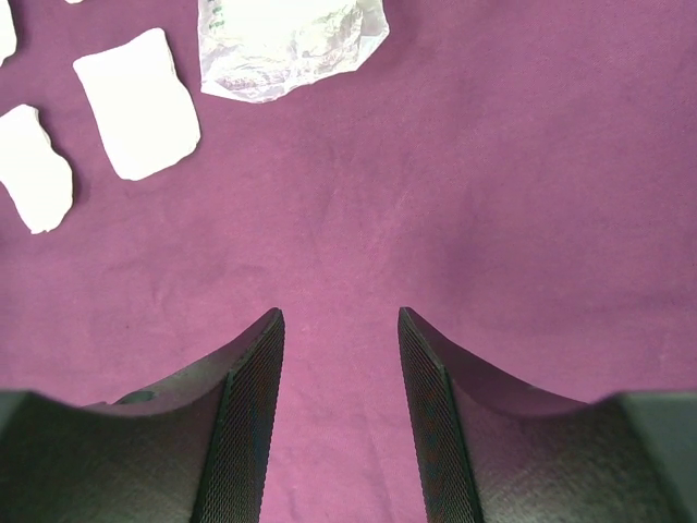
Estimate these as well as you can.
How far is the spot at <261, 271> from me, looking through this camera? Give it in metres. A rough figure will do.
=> 0.23 m.
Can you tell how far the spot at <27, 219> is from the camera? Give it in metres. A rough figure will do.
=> 0.27 m.
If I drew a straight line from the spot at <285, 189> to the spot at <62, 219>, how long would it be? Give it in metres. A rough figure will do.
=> 0.16 m.
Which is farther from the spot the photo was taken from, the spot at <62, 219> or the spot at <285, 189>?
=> The spot at <62, 219>.
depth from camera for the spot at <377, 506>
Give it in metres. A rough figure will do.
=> 0.25 m.
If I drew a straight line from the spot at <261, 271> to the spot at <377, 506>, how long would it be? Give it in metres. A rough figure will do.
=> 0.15 m.
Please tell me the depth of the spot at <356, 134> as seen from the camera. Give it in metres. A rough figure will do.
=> 0.20 m.
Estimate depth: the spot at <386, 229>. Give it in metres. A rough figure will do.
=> 0.21 m.
